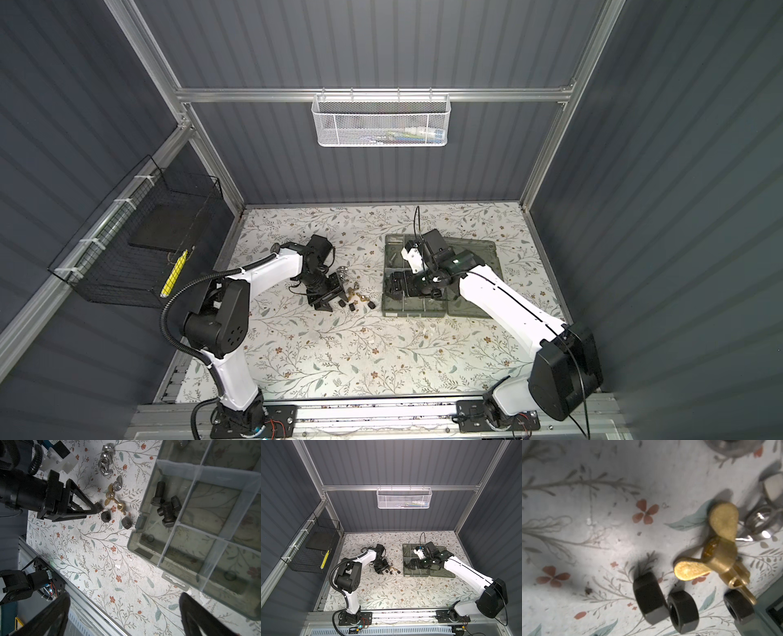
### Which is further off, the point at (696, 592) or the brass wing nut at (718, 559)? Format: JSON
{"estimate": "point at (696, 592)"}

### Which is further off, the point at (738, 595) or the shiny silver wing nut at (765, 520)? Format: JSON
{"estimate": "point at (738, 595)"}

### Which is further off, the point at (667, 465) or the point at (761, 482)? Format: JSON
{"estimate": "point at (761, 482)"}

